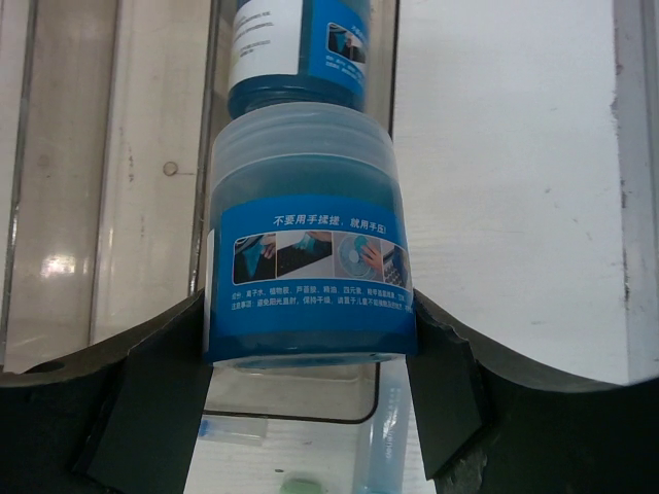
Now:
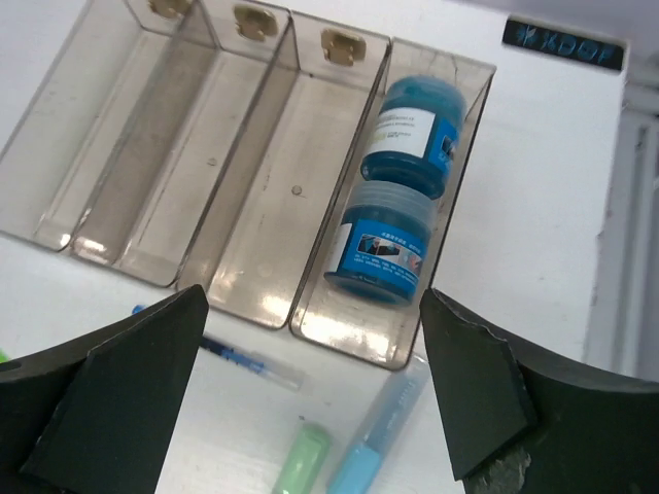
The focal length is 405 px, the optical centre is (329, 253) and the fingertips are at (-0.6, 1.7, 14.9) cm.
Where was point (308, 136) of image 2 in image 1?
[164, 80]
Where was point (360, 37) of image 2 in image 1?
out of view
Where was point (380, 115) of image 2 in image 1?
[233, 23]
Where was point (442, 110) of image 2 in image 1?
out of view
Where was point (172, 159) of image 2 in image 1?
out of view
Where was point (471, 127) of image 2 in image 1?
[388, 2]
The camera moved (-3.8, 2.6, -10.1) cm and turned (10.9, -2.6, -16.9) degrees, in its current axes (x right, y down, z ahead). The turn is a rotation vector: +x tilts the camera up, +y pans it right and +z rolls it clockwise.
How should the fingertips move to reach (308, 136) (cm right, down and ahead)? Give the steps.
Same point in image 1: (164, 80)
Lens distortion: small
Corrected for the turn = (164, 80) rotated by (-10.9, 2.6, 16.9) degrees = (237, 132)
Disparity in x = 237 - 308 = -71 px
Pixels from centre = 237 - 329 = -92 px
Depth = (focal length × move right - pixels from centre × move ahead) / disparity = (405 × (-3.8) - (-92) × (-10.1)) / (-71) = (-1539 - 929.2) / (-71) = -2468.2 / (-71) = 34.8 cm
Right of the camera = (x - centre x) × depth / focal length = (308 - 329) × 34.8 / 405 = -1.8 cm
Down from the camera = (y - centre y) × depth / focal length = (136 - 253) × 34.8 / 405 = -10.1 cm
From the fingertips = (right, down, depth) - fingertips = (-1.8, -10.1, 34.8) - (-0.6, 1.7, 14.9) = (-1.2, -11.8, 19.9) cm
Between the fingers? no
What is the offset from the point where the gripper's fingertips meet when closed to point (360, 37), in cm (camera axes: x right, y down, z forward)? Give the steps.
Same point in image 1: out of view, so can't triangulate
Depth by eye ≈ 31.7 cm
Right of the camera ≈ 2.5 cm
Down from the camera ≈ -17.1 cm
From the fingertips = (right, down, depth) - fingertips = (2.5, -17.1, 31.7) - (-0.6, 1.7, 14.9) = (3.1, -18.8, 16.8) cm
Between the fingers? no
